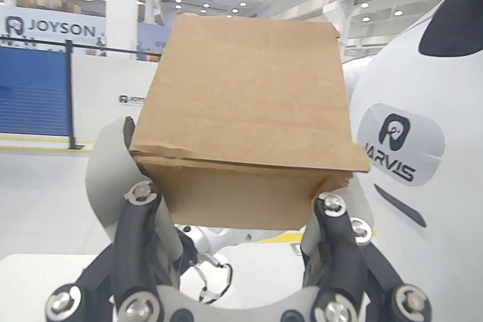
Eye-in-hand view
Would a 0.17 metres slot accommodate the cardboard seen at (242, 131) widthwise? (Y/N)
Y.
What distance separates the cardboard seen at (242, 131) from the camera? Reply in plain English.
The depth of the cardboard seen at (242, 131) is 4 inches.
